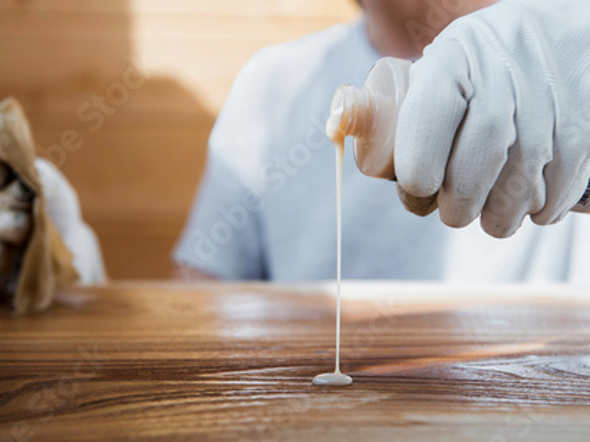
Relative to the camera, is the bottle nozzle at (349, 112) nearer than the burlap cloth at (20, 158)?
Yes
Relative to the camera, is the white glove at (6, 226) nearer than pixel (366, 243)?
Yes
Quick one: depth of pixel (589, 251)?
91.1 cm, roughly.
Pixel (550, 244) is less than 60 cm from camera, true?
No
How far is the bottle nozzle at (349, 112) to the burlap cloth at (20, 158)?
26.6 cm or so.
